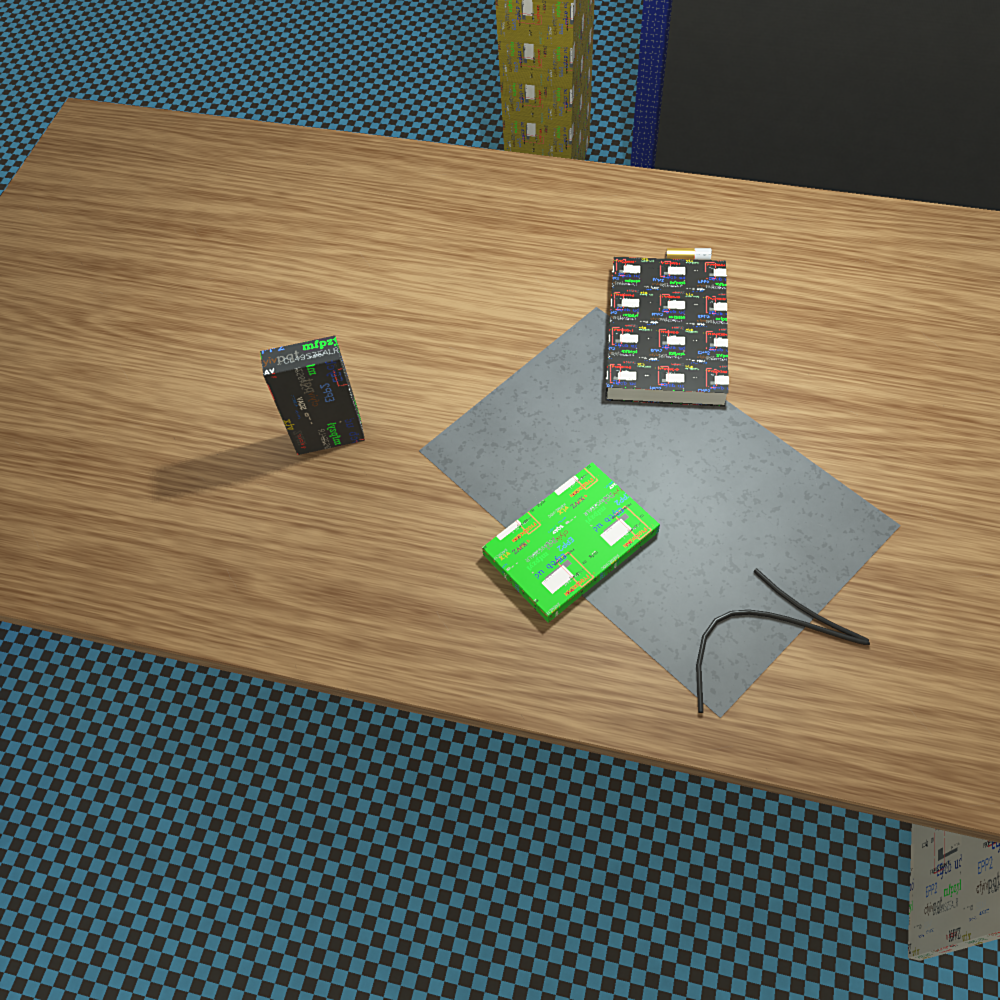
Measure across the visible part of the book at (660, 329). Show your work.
Physical span ~ 16.1 cm
Edges: (609, 327), (726, 333)
Span in pixels = sqrt((726 - 609)**2 + (333 - 327)**2) = 117 px
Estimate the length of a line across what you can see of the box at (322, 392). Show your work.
Physical span ~ 9.5 cm
Edges: (277, 406), (349, 384)
Span in pixels = sqrt((349 - 277)**2 + (406 - 384)**2) = 75 px
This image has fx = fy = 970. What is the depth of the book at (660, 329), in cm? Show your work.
Depth = focal length * physical span / span in pixels = 970 * 16.1 / 117 = 133.5 cm
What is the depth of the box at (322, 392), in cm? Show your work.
Depth = focal length * physical span / span in pixels = 970 * 9.5 / 75 = 122.9 cm
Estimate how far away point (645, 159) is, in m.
2.53
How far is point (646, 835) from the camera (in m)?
1.85
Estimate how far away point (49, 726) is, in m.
2.02
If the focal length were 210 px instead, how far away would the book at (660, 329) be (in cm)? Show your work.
Depth = focal length * physical span / span in pixels = 210 * 16.1 / 117 = 28.9 cm
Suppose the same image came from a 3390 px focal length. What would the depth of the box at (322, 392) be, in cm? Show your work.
Depth = focal length * physical span / span in pixels = 3390 * 9.5 / 75 = 429.4 cm
